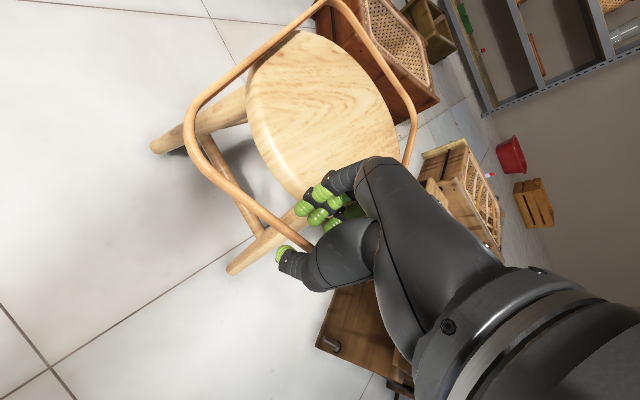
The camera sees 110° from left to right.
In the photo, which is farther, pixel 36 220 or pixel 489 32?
pixel 489 32

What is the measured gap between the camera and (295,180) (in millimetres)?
230

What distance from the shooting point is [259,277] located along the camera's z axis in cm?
48.6

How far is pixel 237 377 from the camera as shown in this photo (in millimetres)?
420

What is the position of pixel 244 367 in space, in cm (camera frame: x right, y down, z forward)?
(-14.2, 31.5, 43.0)

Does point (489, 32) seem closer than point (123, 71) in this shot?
No

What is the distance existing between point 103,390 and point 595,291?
4097 mm

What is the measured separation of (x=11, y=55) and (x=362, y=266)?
57.0 centimetres

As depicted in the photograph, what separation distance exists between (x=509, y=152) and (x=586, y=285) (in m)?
1.921

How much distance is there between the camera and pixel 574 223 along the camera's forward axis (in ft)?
7.880

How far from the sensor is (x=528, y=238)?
227.3 cm

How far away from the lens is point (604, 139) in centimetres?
202.9

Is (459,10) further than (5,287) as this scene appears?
Yes

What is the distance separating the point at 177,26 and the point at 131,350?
2.034 ft

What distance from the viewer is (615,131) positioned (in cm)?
197.2

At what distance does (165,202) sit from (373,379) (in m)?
0.676

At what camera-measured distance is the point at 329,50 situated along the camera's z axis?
31.4 cm

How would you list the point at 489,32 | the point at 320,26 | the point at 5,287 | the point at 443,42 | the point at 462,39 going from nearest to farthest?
the point at 5,287, the point at 320,26, the point at 443,42, the point at 462,39, the point at 489,32

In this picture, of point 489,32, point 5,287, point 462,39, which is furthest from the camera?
point 489,32

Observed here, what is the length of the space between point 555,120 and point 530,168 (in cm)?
49.6

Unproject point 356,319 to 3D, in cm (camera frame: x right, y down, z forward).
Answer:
(7.9, 25.9, 49.5)

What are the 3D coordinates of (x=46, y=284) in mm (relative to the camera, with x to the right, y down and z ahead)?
(-364, 112, 304)

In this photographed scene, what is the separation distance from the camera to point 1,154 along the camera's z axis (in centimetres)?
30.4
